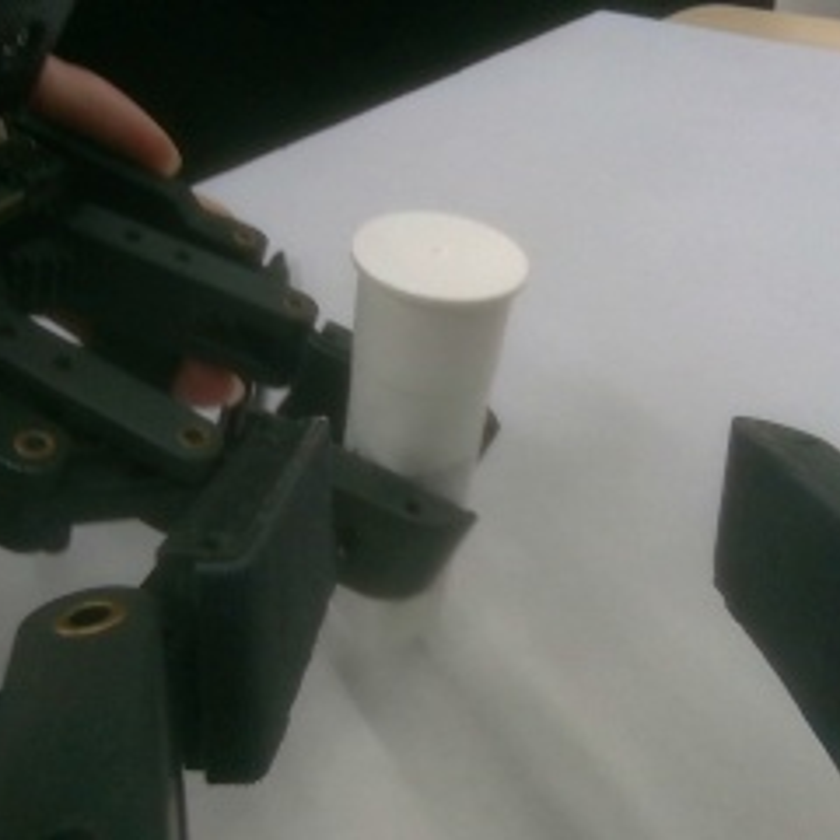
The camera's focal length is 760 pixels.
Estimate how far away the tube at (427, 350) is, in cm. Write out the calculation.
Real size ≈ 2.4 cm
Opposite edges: (354, 331), (496, 369)
Size in the image = √((496 - 354)² + (369 - 331)²) = 147 px
Depth = focal length × real size / size in the image = 760 × 2.4 / 147 = 12.4 cm
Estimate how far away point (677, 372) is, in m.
0.238
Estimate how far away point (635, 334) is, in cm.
25.7
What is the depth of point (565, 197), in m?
0.337
